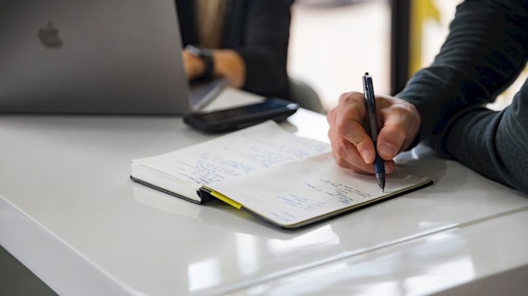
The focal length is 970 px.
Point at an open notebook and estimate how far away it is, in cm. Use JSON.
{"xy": [269, 176], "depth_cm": 103.6}
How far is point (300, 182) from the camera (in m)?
1.023
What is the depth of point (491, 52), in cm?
117.1
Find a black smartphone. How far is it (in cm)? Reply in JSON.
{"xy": [242, 115], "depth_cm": 131.5}
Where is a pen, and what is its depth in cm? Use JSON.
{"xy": [374, 128], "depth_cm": 104.9}
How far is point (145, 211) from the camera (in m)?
0.985
